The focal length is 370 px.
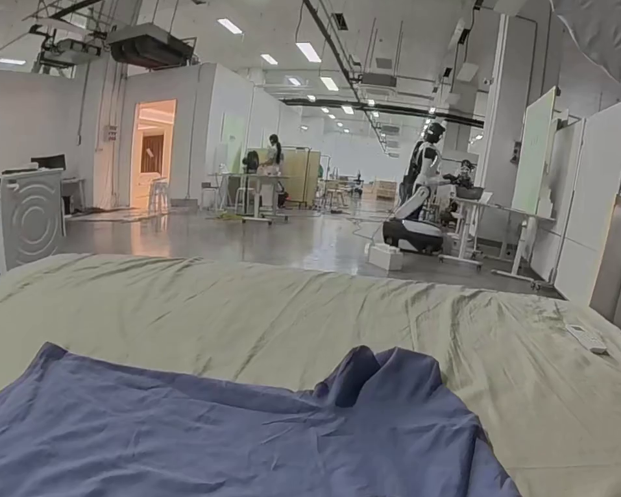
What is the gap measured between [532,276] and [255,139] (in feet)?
19.653

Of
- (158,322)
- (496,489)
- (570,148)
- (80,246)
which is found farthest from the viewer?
(80,246)

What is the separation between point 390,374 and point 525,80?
6.359 m

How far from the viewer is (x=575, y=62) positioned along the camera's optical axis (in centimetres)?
525.5

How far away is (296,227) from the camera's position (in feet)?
17.898

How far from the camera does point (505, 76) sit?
16.767 ft

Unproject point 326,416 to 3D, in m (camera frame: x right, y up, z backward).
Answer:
(0.014, -0.189, -0.387)

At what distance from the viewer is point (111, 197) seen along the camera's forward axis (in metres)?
7.217

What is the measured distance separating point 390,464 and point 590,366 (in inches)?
19.28

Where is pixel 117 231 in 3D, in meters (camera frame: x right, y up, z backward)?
(-2.858, 0.391, -5.118)

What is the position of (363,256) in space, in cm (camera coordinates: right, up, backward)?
(55.2, -8.0, -385.1)

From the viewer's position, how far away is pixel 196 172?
23.264 feet

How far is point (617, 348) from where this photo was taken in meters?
0.598

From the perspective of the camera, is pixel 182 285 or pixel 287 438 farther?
pixel 182 285

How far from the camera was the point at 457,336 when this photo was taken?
2.098ft

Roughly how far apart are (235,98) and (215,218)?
2.988 meters

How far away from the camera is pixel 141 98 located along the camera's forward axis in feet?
23.365

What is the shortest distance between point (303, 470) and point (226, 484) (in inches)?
2.97

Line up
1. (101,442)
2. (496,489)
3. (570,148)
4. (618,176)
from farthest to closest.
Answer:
(570,148) > (618,176) > (101,442) > (496,489)

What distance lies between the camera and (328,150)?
7381mm

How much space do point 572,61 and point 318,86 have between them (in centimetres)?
500.0

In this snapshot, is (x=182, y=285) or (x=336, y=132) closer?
(x=182, y=285)

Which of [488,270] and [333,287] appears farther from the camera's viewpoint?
[488,270]
